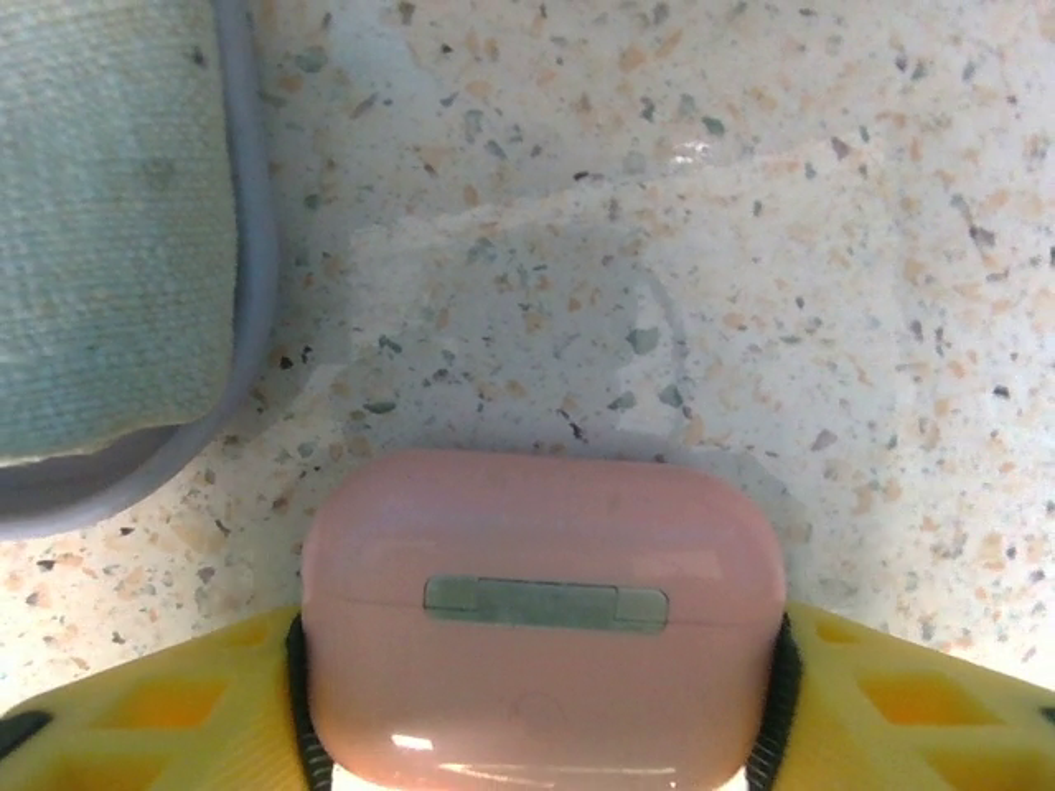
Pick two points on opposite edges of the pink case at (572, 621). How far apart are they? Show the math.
Physical span ~ 5.6 cm
Edges: (304, 621), (780, 621)
Span in pixels = 780 - 304 = 476 px
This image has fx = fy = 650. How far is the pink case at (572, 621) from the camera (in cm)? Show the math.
Distance from the camera = focal length * physical span / span in pixels = 650 * 5.6 / 476 = 7.6 cm
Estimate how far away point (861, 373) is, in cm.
9.0
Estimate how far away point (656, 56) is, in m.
0.083
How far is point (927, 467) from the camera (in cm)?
9.2
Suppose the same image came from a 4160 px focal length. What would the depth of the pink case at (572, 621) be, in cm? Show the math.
Distance from the camera = focal length * physical span / span in pixels = 4160 * 5.6 / 476 = 48.9 cm
